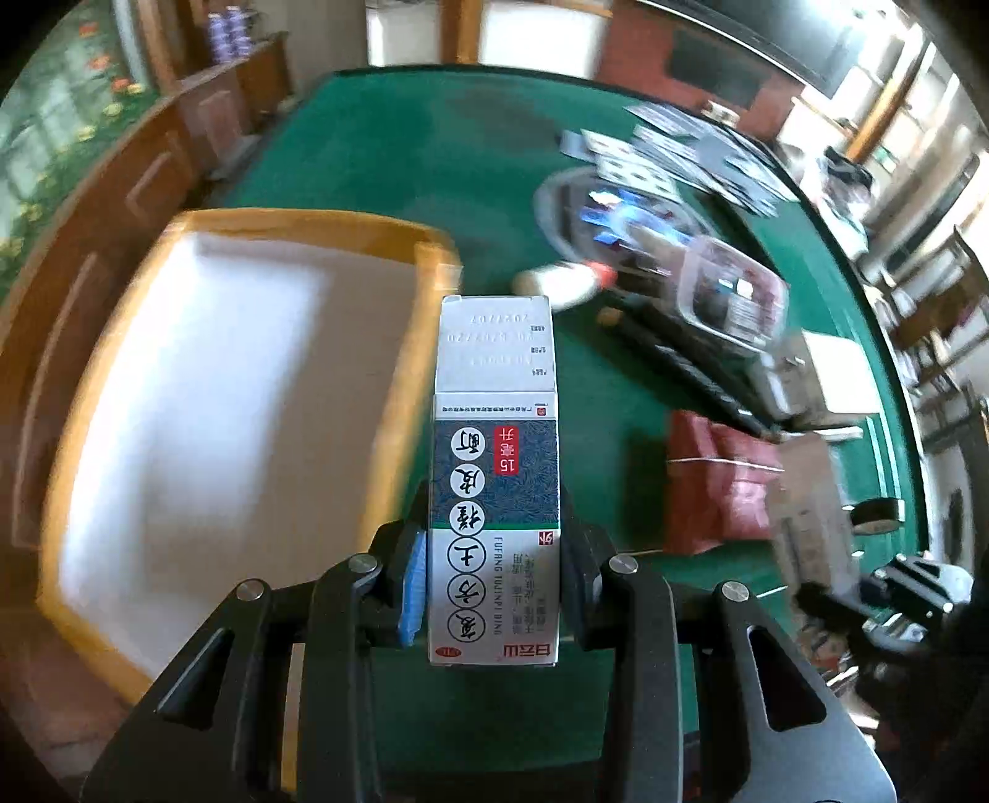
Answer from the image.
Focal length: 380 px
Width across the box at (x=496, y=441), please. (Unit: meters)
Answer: 0.032 meters.
